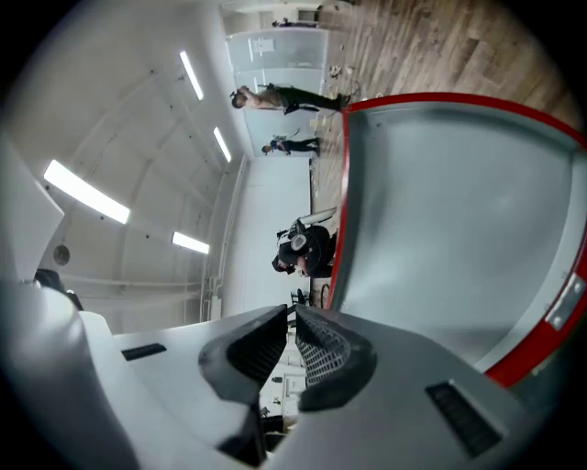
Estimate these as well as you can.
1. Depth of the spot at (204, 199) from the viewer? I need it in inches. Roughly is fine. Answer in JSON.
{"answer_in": 157}
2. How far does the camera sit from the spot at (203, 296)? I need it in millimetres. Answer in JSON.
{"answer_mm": 3094}
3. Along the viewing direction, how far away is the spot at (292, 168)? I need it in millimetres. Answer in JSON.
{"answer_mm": 5210}
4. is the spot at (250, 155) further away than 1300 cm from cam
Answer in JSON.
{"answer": false}
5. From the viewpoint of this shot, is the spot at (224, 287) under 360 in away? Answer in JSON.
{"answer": true}
